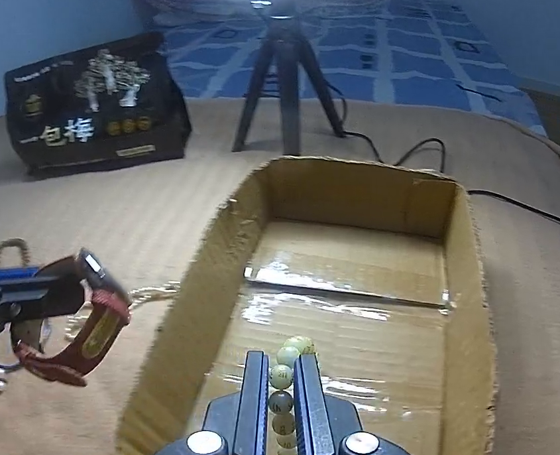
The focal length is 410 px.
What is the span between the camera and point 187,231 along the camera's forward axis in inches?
14.81

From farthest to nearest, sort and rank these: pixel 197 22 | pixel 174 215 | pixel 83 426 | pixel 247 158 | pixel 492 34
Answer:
pixel 492 34 → pixel 197 22 → pixel 247 158 → pixel 174 215 → pixel 83 426

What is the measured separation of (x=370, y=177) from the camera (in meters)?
0.32

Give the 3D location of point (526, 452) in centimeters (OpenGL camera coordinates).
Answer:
(15.8, -13.9, -19.4)

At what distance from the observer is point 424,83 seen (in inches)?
25.03

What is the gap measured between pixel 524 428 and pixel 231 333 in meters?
0.21

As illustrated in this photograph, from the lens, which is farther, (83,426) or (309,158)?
(309,158)

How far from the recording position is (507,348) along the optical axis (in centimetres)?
25.4

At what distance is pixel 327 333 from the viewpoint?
10.82 inches

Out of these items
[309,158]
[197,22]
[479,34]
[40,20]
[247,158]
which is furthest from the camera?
[197,22]

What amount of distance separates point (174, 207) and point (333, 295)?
196mm

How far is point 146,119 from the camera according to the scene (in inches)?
17.42

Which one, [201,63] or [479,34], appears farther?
[479,34]

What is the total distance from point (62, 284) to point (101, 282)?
0.03 meters

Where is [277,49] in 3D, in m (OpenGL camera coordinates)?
(-0.002, 0.171, -0.365)

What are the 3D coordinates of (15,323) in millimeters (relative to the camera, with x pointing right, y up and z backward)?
(-111, -38, -142)

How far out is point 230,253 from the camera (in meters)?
0.30

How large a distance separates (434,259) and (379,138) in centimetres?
21.1

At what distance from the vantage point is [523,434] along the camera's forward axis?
0.20m

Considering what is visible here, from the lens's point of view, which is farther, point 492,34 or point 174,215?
point 492,34

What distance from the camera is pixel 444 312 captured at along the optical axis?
27.7 centimetres

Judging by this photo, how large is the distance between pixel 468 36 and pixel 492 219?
79.7 centimetres

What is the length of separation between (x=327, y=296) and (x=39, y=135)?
0.41m
